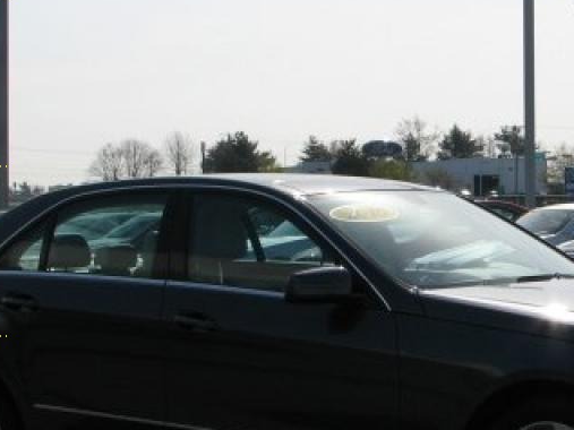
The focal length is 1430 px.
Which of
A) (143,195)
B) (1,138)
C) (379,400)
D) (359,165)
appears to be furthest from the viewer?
(359,165)

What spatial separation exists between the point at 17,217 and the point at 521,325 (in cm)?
283

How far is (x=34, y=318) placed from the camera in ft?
22.0

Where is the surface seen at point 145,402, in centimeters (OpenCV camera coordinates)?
(-62, 82, 632)

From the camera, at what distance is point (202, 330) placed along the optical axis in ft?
20.3

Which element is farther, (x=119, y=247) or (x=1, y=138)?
(x=1, y=138)

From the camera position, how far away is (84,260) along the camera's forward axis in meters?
6.77

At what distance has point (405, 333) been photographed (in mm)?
5680

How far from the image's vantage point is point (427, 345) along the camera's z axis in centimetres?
561

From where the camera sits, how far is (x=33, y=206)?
7165 millimetres

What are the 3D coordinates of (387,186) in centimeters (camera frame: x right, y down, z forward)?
(49, -14, 688)

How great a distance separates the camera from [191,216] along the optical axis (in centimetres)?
652

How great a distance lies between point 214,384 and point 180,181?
1053mm

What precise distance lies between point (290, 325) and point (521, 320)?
1.02 m

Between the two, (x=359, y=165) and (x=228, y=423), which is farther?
(x=359, y=165)

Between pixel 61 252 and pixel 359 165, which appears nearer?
pixel 61 252

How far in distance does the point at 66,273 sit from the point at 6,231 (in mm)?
515

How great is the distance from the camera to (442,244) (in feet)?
20.6

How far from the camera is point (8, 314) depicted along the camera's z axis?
6796 mm

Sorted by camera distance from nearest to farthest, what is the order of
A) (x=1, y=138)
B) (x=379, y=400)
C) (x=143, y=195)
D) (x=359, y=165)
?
(x=379, y=400), (x=143, y=195), (x=1, y=138), (x=359, y=165)

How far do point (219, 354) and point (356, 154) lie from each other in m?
49.8

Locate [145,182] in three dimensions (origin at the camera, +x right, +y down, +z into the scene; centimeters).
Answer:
(-67, -15, 680)

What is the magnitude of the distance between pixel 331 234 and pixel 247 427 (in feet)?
2.89
